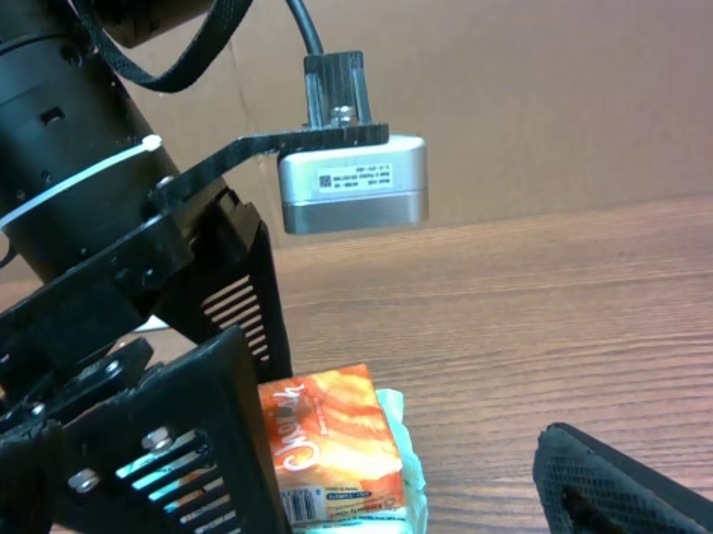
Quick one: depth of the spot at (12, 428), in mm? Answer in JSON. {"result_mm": 114}
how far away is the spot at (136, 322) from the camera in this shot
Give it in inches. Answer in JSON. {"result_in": 4.8}
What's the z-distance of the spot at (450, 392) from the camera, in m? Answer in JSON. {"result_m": 0.363}
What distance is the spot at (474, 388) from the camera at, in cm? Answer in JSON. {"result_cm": 36.5}
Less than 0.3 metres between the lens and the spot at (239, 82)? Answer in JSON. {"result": false}
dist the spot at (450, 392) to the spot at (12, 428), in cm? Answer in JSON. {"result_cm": 29.6}
